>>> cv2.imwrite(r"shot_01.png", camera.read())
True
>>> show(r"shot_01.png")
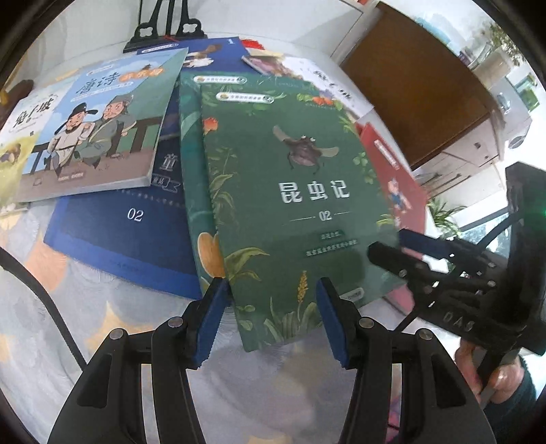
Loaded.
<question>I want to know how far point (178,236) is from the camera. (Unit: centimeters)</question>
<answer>About 13.0 cm from the camera.</answer>
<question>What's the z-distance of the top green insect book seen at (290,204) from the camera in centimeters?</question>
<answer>Estimated at 15.1 cm.</answer>
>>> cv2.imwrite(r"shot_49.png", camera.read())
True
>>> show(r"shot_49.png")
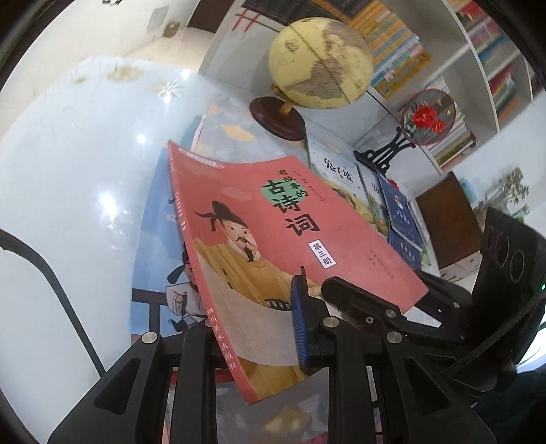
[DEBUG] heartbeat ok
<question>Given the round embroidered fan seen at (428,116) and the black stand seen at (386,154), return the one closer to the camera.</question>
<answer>The round embroidered fan, it seems.</answer>
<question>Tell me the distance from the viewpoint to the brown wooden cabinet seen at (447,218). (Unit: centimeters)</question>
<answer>It's 66.9 cm away.</answer>
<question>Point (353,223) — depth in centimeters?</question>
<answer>Looks like 17.1 cm.</answer>
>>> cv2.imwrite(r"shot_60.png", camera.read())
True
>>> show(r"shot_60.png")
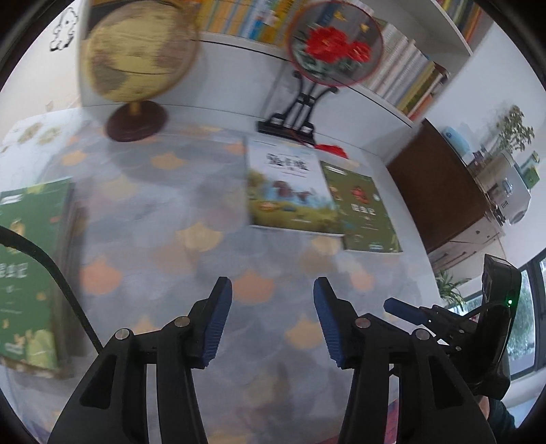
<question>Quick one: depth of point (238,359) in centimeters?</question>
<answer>Approximately 19.6 cm.</answer>
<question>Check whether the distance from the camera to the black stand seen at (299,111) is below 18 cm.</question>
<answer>nope</answer>
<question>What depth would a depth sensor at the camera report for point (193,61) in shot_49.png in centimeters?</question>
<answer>The camera is 38.6 cm from point (193,61) in shot_49.png.</answer>
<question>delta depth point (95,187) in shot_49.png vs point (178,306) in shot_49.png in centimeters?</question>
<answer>About 2.5 cm further away.</answer>
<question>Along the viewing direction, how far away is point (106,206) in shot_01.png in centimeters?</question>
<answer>11.8 cm.</answer>
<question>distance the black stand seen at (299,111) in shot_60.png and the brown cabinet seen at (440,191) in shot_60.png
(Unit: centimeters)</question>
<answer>Around 48.4 cm.</answer>
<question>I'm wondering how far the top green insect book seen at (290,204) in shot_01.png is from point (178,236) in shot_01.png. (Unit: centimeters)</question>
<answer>8.2 cm</answer>
